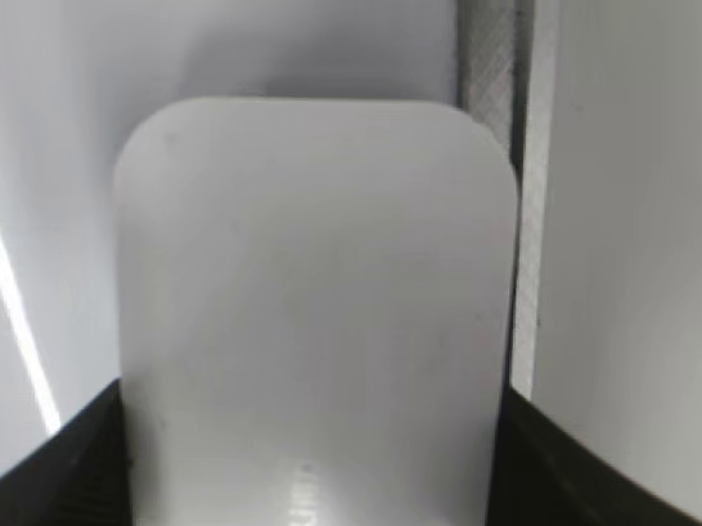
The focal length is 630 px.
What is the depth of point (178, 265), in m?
0.096
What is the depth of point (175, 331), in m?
0.098
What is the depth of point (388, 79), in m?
0.128
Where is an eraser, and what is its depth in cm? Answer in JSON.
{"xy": [307, 296], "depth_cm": 9.7}
